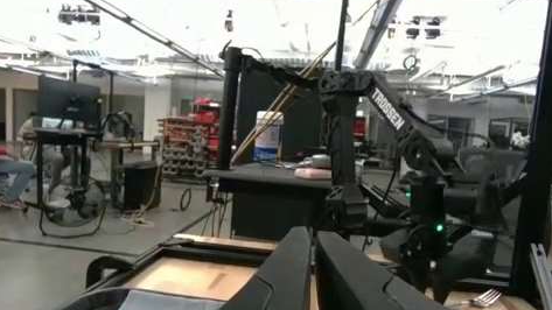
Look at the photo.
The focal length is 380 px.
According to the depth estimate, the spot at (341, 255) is 8 cm from the camera.
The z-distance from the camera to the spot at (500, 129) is 452 cm.
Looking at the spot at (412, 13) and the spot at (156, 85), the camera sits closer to the spot at (412, 13).
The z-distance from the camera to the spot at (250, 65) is 131 cm.
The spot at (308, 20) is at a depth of 485 cm.
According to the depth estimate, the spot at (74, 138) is 373 cm from the camera.
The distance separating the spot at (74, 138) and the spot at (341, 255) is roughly 416 cm.
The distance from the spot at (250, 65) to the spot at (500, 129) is 425 cm.
